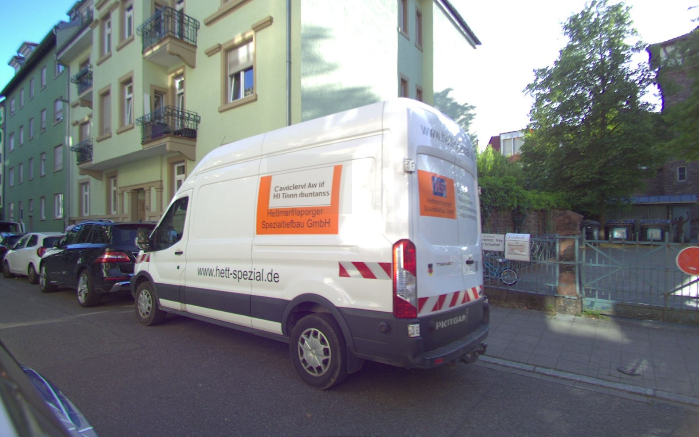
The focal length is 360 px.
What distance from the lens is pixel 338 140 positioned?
139 inches

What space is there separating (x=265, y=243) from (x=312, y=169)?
965 mm

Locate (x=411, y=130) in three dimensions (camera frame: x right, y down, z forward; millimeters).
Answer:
(574, -721, 3102)

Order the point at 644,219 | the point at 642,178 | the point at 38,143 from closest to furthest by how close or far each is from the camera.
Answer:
the point at 642,178 < the point at 644,219 < the point at 38,143

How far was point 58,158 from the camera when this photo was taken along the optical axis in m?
23.3

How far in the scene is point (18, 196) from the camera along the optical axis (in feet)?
95.9

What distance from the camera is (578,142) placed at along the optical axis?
1976cm

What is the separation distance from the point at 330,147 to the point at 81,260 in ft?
21.2

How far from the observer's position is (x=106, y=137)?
50.6 feet

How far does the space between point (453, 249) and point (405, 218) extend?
0.74 m

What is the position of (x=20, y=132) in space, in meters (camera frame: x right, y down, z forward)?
(-26.39, -6.69, 29.64)

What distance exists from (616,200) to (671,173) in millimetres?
12773

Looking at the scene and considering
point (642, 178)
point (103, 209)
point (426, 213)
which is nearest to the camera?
point (426, 213)

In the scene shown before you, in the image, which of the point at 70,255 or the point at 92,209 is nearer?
the point at 70,255

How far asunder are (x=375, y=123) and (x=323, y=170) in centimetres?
68

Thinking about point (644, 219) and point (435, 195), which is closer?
point (435, 195)

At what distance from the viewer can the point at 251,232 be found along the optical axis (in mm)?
4160

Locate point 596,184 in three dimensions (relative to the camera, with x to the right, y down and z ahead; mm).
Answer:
(13975, -1748, 20140)

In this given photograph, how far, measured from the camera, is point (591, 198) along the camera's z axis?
19.7 meters

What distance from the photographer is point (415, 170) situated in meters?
3.08

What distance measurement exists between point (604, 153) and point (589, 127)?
6.55 ft

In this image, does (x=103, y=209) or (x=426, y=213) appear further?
(x=103, y=209)

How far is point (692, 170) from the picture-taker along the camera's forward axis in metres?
26.5
